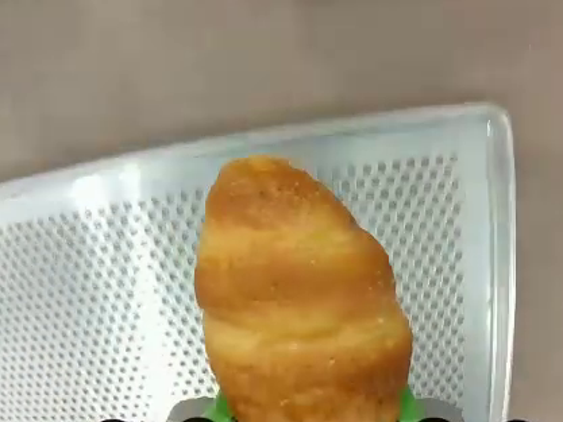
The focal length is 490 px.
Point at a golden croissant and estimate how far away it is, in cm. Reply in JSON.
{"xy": [301, 318], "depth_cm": 9.5}
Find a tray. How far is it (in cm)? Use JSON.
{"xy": [57, 302], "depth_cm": 26.7}
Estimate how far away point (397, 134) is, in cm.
24.9
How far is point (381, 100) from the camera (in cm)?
24.6
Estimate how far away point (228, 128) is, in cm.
24.6
